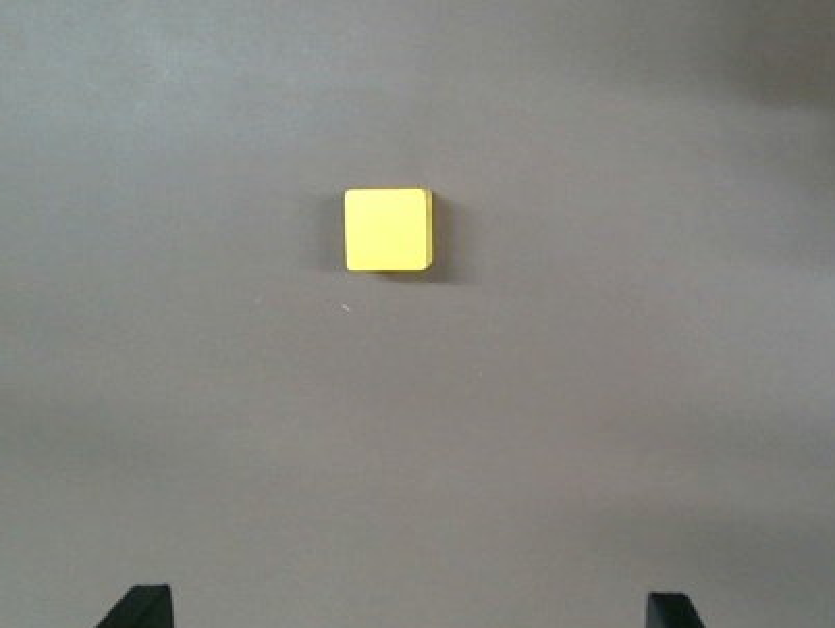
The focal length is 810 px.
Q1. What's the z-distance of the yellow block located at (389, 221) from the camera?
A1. 0.487m or so.

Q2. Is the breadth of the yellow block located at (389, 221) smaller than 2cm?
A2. No.

